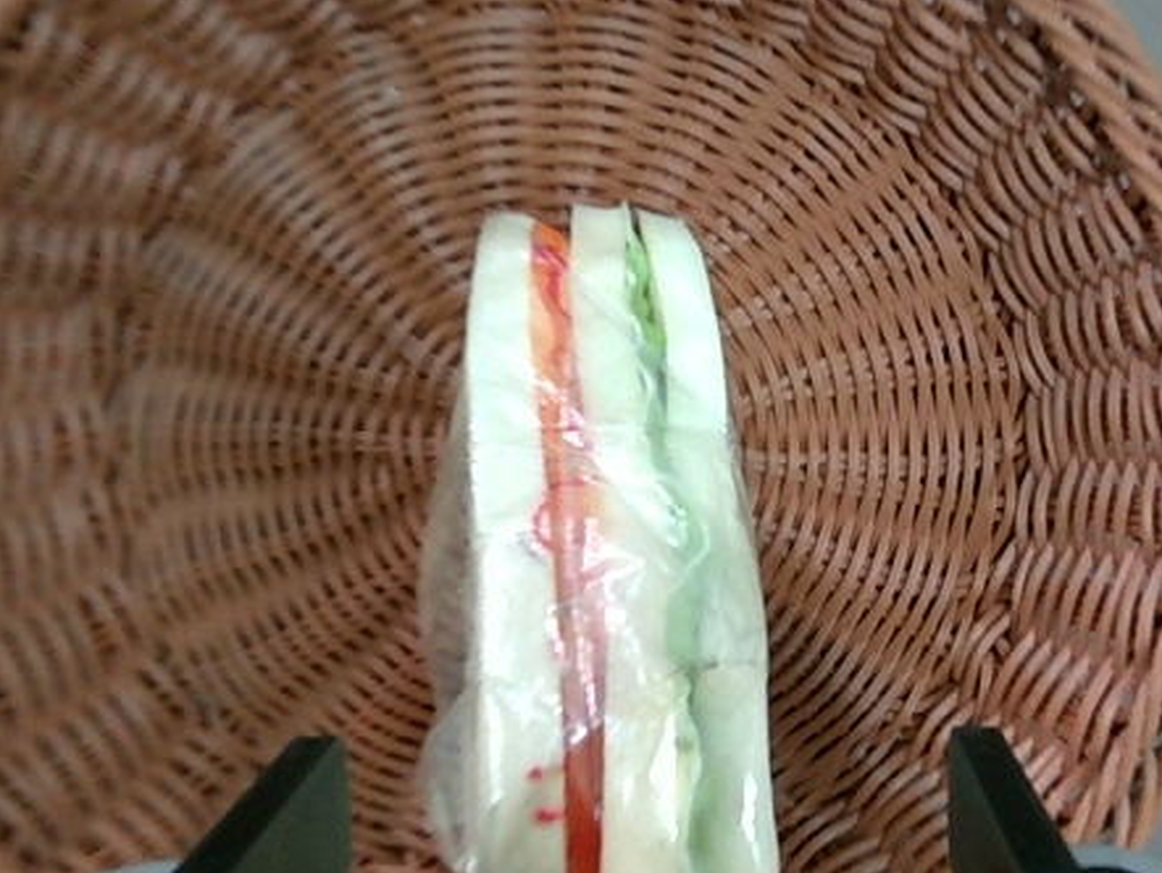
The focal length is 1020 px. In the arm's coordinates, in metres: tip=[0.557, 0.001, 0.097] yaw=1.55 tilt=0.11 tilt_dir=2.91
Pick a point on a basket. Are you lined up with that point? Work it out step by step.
Basket: at (1000, 253)
Where the gripper would land: (642, 699)
Gap right in the picture ≈ 0.082 m
Gap up in the picture ≈ 0.076 m
Picture right, in the arm's axes = (cos(yaw), sin(yaw)) = (cos(1.55), sin(1.55)) = (0.021, 1.000)
Picture up, in the arm's axes = (-sin(yaw), cos(yaw)) = (-1.000, 0.021)
Move = gap right * picture right + gap up * picture up = 0.082 * (0.021, 1.000) + 0.076 * (-1.000, 0.021) = (-0.074, 0.084) m
Goal = tip + move = (0.557, 0.001) + (-0.074, 0.084) = (0.483, 0.085) m
Length of the move = sqrt((-0.074)^2 + 0.084^2) = 0.112 m
Lined up (within 0.02 m)? 0.112 >= 0.02, so no
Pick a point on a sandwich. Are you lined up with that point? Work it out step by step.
Sandwich: at (608, 624)
Where the gripper would land: (642, 699)
Gap right in the picture ≈ -0.005 m
Gap up in the picture ≈ 0.013 m
Picture right, in the arm's axes = (cos(yaw), sin(yaw)) = (cos(1.55), sin(1.55)) = (0.021, 1.000)
Picture up, in the arm's axes = (-sin(yaw), cos(yaw)) = (-1.000, 0.021)
Move = gap right * picture right + gap up * picture up = -0.005 * (0.021, 1.000) + 0.013 * (-1.000, 0.021) = (-0.013, -0.005) m
Goal = tip + move = (0.557, 0.001) + (-0.013, -0.005) = (0.544, -0.004) m
Length of the move = sqrt((-0.013)^2 + (-0.005)^2) = 0.014 m
Lined up (within 0.02 m)? 0.014 < 0.02, so yes
